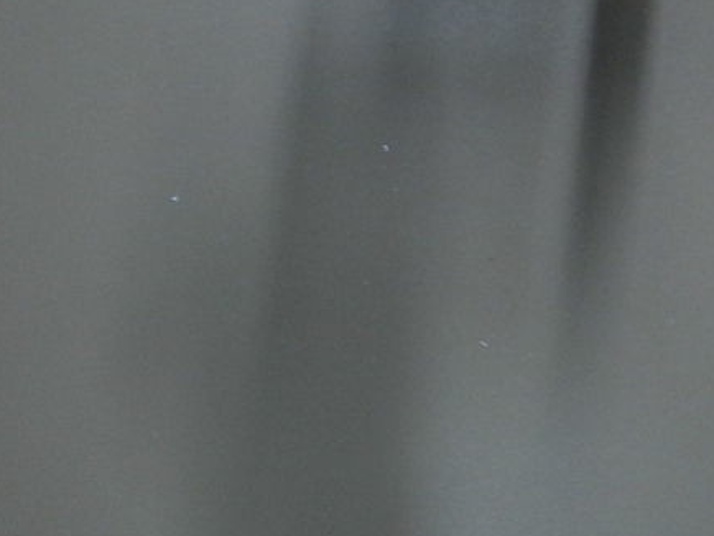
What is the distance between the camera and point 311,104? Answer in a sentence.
It's 322 mm away.
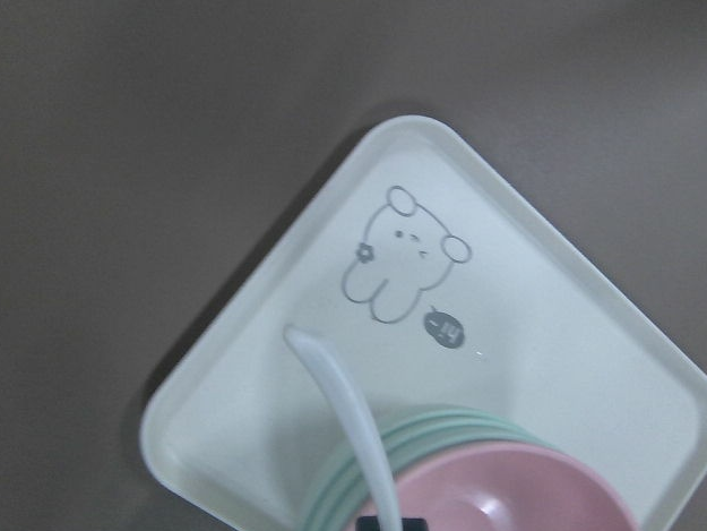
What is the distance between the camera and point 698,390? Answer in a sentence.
It's 335 mm away.
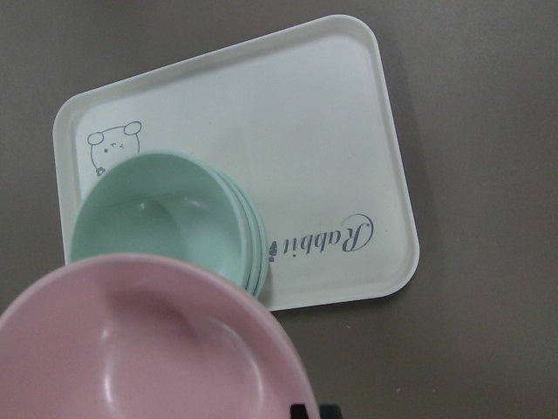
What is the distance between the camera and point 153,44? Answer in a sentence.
It's 374 mm away.
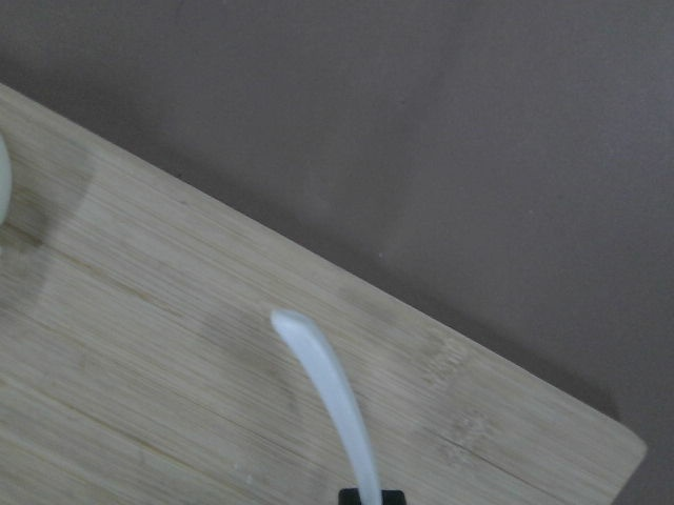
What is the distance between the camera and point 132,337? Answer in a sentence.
It's 168 mm away.
